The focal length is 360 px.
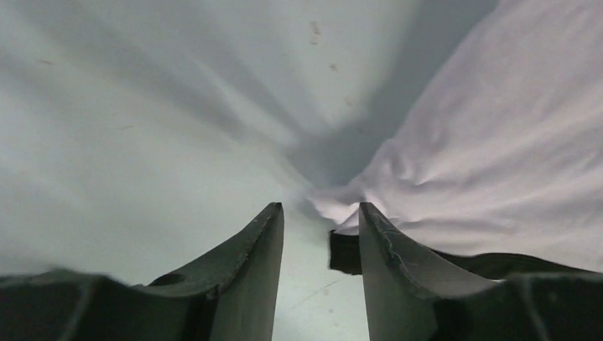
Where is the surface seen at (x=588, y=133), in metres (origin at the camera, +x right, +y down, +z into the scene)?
(0.115, -0.015, 0.136)

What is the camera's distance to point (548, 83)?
5.04 inches

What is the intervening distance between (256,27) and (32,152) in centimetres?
14.6

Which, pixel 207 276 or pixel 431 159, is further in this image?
pixel 431 159

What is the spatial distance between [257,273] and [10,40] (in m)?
0.156

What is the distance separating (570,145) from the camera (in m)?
0.140

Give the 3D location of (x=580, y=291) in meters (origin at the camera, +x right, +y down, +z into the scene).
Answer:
(0.026, 0.011, 0.032)

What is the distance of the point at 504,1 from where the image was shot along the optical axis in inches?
4.59

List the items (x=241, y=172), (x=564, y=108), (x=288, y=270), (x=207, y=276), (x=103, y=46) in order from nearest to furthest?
(x=207, y=276)
(x=564, y=108)
(x=103, y=46)
(x=241, y=172)
(x=288, y=270)

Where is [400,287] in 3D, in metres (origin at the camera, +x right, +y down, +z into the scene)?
(0.018, 0.022, 0.066)

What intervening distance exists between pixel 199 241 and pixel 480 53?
0.177 m

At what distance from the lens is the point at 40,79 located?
6.67 inches

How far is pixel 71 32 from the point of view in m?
0.153

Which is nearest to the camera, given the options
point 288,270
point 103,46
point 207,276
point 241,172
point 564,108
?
point 207,276

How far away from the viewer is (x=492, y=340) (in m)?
0.038

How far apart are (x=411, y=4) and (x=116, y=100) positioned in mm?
134

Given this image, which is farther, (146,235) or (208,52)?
(146,235)

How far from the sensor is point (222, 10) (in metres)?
0.136

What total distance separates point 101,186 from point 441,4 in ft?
0.627

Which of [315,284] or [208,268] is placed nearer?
[208,268]

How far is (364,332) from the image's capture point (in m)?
0.246

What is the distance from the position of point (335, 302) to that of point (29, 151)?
194 mm

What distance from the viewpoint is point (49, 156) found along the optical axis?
0.647 feet
